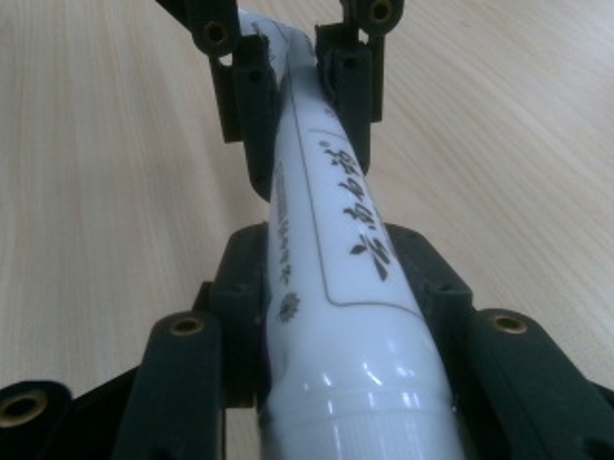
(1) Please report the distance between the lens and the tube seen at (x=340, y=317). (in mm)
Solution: 57 mm
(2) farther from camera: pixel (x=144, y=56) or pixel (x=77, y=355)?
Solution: pixel (x=144, y=56)
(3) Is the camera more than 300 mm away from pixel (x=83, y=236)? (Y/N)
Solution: N
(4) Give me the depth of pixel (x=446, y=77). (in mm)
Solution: 280 mm
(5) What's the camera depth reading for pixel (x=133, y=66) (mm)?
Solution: 264 mm
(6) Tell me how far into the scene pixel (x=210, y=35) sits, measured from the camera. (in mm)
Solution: 88 mm
